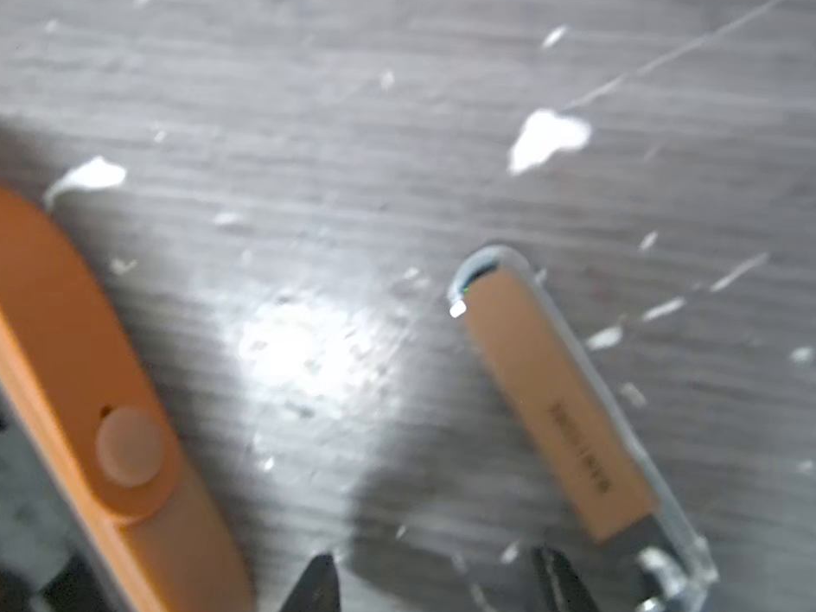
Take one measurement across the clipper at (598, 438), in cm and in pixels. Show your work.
Real size ~ 1.4 cm
Edge pixels: (549, 469), (627, 421)
Size in the image = sqrt((627 - 549)**2 + (469 - 421)**2) = 92 px
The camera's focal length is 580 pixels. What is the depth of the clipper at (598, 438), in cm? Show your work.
Depth = focal length * real size / size in the image = 580 * 1.4 / 92 = 8.8 cm
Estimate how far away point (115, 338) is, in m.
0.098
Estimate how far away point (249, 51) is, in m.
0.085
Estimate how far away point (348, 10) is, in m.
0.081
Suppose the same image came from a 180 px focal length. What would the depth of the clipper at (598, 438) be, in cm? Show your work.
Depth = focal length * real size / size in the image = 180 * 1.4 / 92 = 2.7 cm
